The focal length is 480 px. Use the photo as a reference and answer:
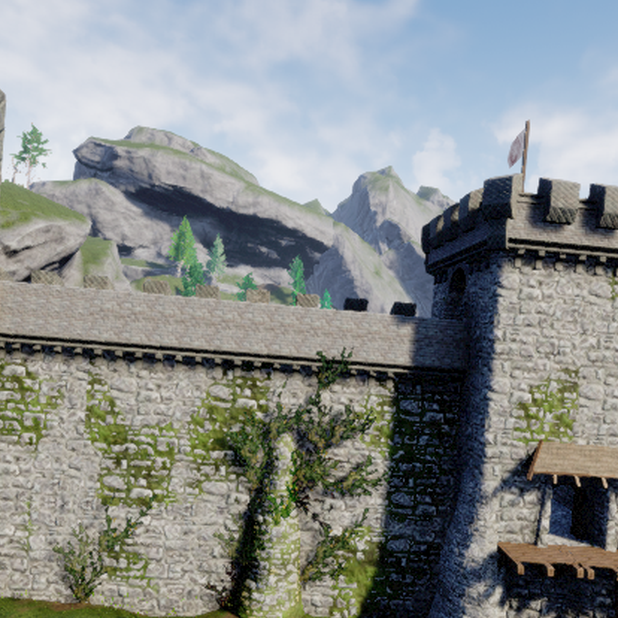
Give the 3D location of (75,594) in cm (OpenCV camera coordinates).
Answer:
(-1186, 1457, 2360)

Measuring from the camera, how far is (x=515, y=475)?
875 inches

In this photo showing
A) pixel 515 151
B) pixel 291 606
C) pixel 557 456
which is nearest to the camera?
pixel 557 456

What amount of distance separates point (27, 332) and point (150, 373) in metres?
6.19

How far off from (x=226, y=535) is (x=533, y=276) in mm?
20156

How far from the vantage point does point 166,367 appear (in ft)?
80.7

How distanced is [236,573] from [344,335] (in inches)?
540

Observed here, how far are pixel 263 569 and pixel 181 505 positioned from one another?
5.31m

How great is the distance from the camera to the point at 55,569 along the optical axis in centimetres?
2382

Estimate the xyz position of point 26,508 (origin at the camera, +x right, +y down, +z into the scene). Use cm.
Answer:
(-1435, 1018, 2390)

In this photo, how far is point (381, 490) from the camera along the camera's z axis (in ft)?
81.5

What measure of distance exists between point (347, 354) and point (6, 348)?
56.4ft

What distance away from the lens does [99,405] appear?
24318 millimetres

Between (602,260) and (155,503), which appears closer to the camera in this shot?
(602,260)

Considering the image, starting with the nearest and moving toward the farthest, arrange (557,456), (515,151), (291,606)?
(557,456) < (291,606) < (515,151)

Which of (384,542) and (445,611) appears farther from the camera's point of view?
(384,542)

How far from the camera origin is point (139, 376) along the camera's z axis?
24500 mm

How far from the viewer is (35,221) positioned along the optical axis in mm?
61188

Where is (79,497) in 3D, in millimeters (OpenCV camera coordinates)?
(-11707, 9715, 24054)

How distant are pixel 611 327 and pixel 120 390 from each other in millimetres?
24528

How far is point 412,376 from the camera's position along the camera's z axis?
81.6ft

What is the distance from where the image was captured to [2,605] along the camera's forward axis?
22.7 metres

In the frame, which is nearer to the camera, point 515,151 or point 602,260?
point 602,260
